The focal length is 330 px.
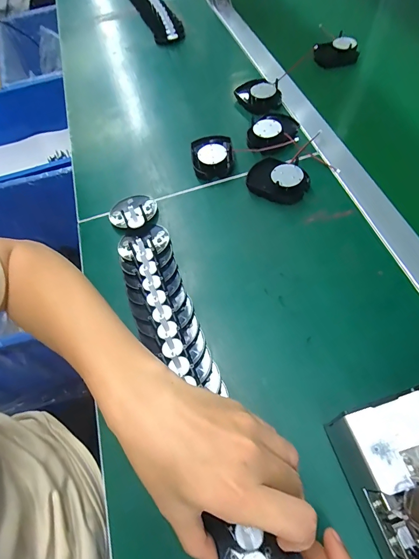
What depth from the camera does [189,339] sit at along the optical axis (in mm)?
337

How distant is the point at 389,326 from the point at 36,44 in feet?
5.052

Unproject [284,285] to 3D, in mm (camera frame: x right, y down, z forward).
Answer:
(85, 6, 374)

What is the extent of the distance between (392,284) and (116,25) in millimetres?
785

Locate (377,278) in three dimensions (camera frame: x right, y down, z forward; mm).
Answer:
(181, -1, 356)

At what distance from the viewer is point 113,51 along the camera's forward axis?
669 mm

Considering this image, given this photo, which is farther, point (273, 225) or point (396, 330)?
point (273, 225)

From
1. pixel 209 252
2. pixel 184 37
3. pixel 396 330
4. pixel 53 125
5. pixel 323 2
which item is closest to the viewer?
pixel 396 330

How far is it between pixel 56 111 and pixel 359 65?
95.6 centimetres

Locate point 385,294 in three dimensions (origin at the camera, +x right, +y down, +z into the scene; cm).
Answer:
(18.3, 1.5, 34.4)

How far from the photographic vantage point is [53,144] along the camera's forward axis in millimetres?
1129

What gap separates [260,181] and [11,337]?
0.474 meters

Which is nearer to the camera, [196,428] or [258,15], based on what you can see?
[196,428]

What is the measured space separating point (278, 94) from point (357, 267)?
0.317 metres

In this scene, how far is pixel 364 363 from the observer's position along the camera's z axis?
0.313 metres

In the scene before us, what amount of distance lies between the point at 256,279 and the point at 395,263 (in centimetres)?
15.0

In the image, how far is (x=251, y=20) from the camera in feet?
2.842

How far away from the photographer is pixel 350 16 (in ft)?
2.857

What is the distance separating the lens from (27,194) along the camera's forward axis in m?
0.782

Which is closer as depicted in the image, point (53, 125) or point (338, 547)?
point (338, 547)

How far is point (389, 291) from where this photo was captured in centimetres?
34.5

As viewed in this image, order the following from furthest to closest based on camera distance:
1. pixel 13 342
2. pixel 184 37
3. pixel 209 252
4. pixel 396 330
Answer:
1. pixel 184 37
2. pixel 13 342
3. pixel 209 252
4. pixel 396 330

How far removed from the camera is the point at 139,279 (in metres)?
0.373
